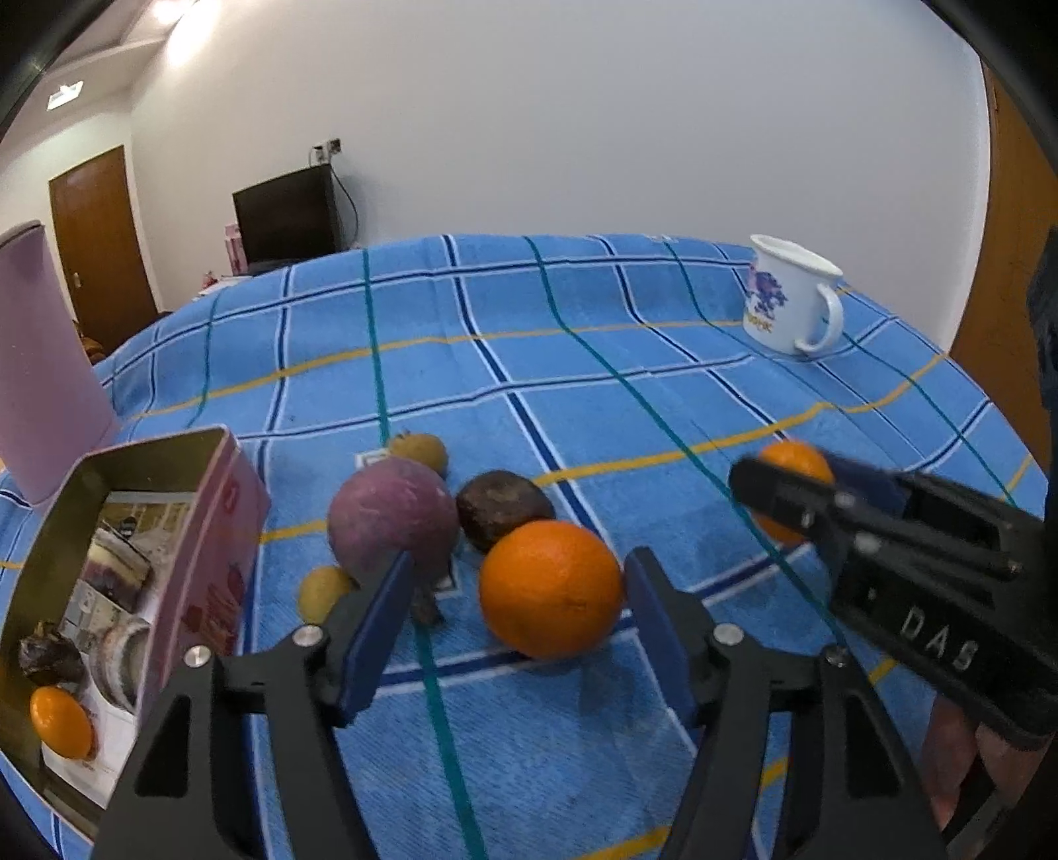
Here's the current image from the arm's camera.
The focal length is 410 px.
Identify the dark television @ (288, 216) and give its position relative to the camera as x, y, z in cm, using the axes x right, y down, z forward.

-105.5, -108.5, 140.9

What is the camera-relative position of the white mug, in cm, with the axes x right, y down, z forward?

24.2, -15.0, 27.4

